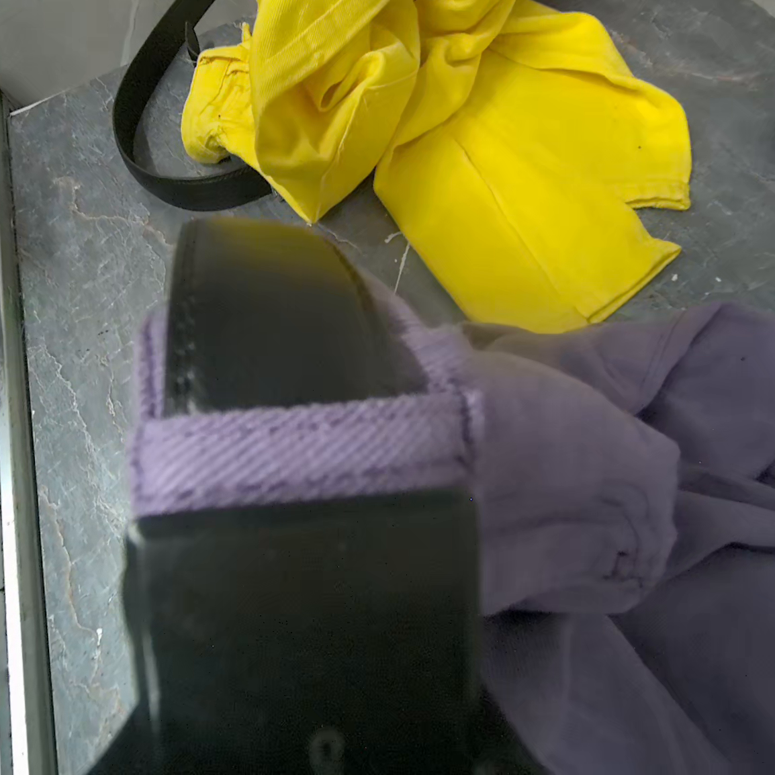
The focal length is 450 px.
Q1. Distance from the jaw tips to the trousers @ (745, 528) along the approach axis? Use a full sentence.
A1. In the gripper's forward direction, the gap from the tips to the trousers @ (745, 528) measures 110 millimeters.

Q2. Exercise: find the lateral displacement from the fingertips to the trousers @ (745, 528). Use a full sentence.
A2. The left/right displacement of the trousers @ (745, 528) relative to the tool tip is 213 millimeters right.

